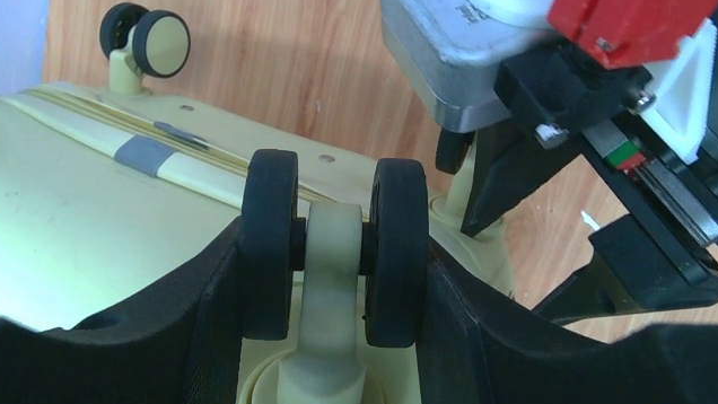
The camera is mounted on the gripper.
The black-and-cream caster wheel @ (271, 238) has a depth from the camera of 12 cm.
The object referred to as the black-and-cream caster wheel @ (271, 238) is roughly 5 cm long.
